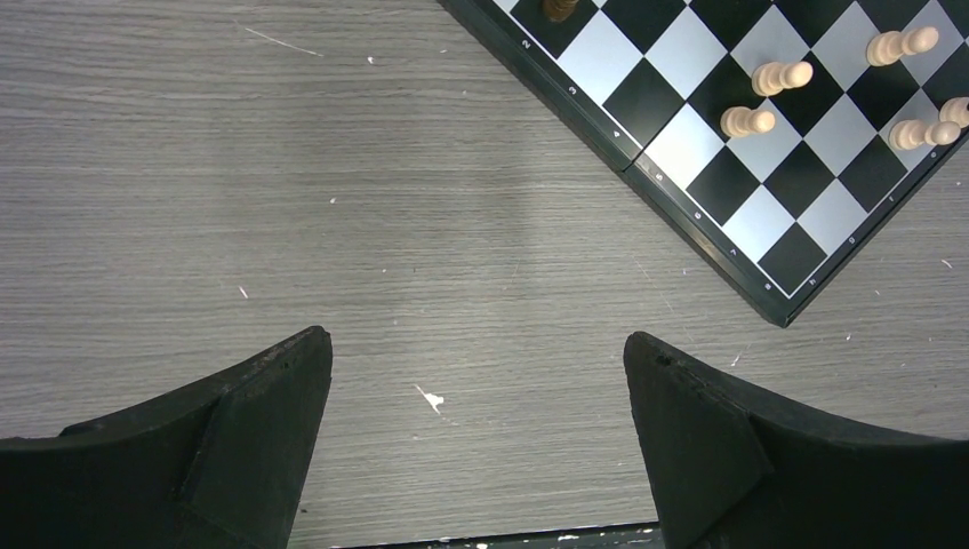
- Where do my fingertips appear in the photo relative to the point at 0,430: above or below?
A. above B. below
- A. above
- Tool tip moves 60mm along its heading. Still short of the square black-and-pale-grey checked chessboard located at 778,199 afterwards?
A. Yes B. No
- A. Yes
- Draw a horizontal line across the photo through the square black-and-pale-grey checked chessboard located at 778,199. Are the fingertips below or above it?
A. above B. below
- B. below
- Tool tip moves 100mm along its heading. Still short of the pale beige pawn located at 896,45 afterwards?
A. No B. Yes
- B. Yes
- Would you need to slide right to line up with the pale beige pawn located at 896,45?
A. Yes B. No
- A. Yes
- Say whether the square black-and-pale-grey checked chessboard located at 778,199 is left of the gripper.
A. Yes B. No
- B. No
